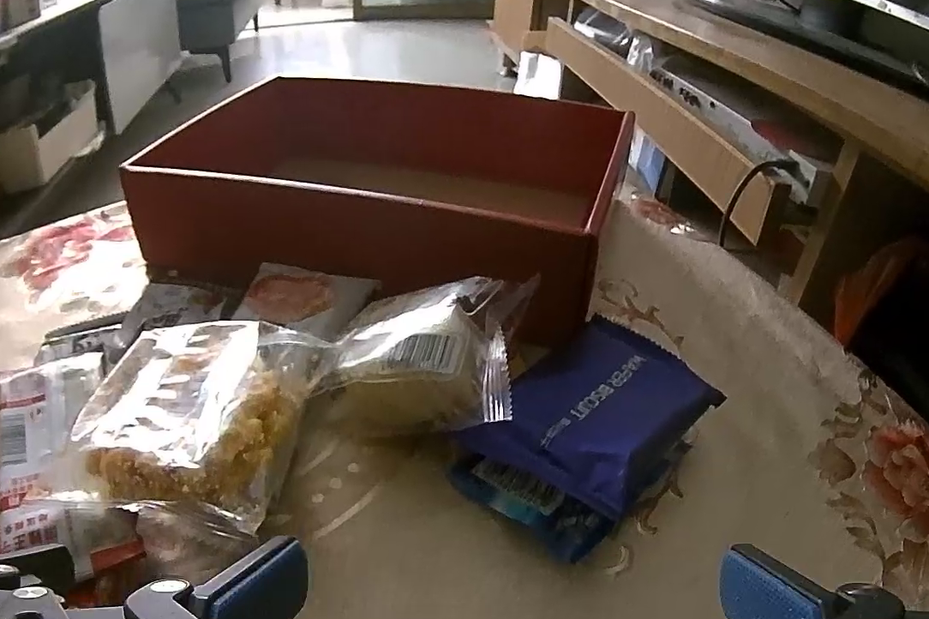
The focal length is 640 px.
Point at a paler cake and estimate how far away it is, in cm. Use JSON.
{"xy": [409, 372], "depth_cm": 22.8}
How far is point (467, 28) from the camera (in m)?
2.230
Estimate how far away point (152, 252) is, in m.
0.339
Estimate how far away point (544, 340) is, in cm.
31.5
